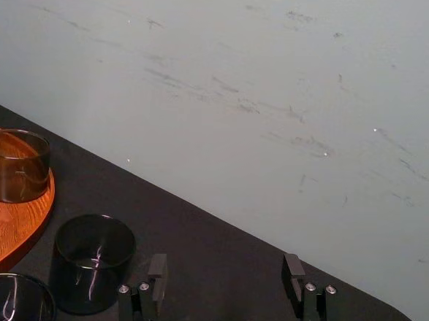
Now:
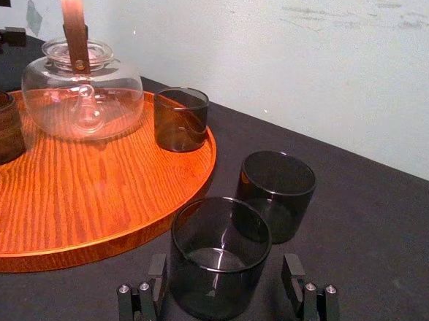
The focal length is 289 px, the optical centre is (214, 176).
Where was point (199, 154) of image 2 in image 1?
[32, 206]
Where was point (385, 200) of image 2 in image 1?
[218, 259]
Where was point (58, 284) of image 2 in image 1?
out of view
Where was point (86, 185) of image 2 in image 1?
out of view
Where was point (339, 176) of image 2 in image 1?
[182, 233]
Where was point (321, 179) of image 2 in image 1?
[164, 236]
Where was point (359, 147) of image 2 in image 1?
[208, 204]
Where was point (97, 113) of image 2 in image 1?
out of view
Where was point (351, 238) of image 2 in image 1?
[173, 303]
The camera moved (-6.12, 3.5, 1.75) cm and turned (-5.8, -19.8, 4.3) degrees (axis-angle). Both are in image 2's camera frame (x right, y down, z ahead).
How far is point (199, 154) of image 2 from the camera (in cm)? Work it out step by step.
Same point in image 1: (32, 206)
Lens distortion: small
Corrected for the turn = (32, 206) rotated by (5.8, 19.8, -4.3) degrees = (152, 183)
Parallax in x = 152 - 199 = -47 px
Pixels from centre = 152 - 214 = -62 px
Depth = (focal length * move right - pixels from centre * move ahead) / parallax = (289 * (-6.12) - (-62) * 1.75) / (-47) = (-1768.68 - (-108.5)) / (-47) = -1660.18 / (-47) = 35.3 cm
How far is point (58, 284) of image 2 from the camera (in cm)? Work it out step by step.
Same point in image 1: out of view, so can't triangulate
Depth: about 20.4 cm
